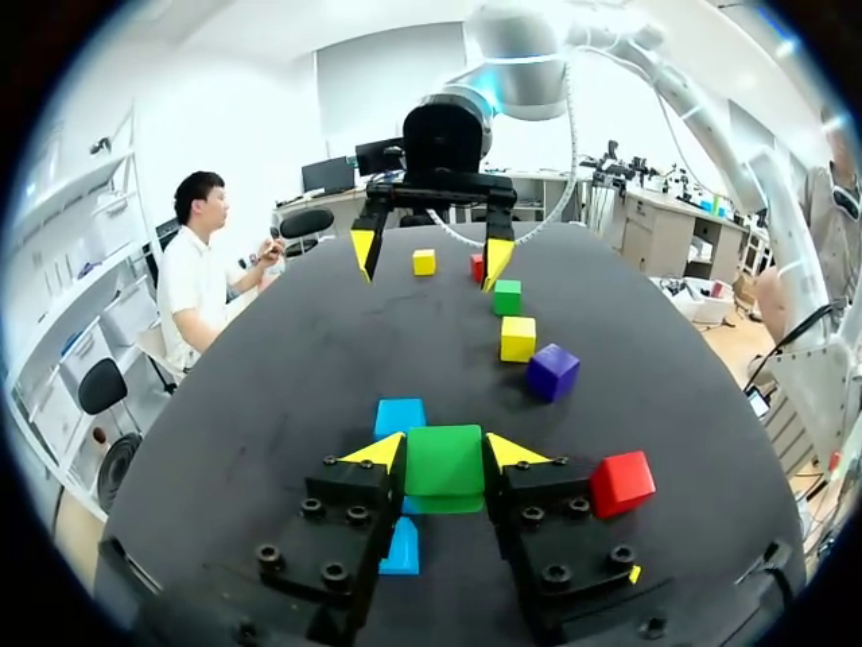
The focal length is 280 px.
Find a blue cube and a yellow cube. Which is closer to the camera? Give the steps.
Blue cube: pixel (399, 414), depth ~ 18.3 cm
Yellow cube: pixel (519, 329), depth ~ 24.9 cm
Comparison: 18.3 < 24.9
Closer to the camera: blue cube
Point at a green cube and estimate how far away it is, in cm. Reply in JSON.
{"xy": [507, 290], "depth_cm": 31.0}
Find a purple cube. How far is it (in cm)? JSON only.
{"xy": [552, 370], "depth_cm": 20.3}
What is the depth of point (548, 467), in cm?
7.4
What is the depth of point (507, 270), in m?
0.425
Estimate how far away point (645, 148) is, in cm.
201.1
